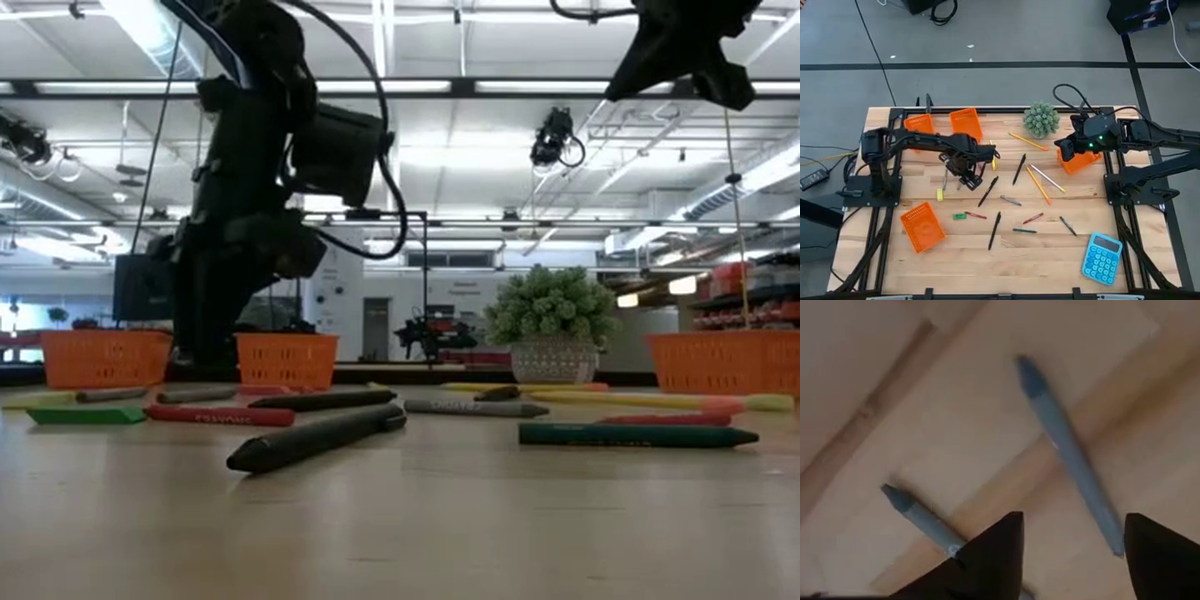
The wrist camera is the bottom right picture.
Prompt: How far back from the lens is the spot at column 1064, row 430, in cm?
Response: 12.7

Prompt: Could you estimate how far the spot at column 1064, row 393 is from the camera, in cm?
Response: 12.2

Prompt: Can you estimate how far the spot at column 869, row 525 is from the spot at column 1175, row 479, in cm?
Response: 13.3

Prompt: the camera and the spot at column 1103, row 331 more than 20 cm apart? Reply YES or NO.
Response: NO

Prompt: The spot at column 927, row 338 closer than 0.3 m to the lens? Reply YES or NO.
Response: YES

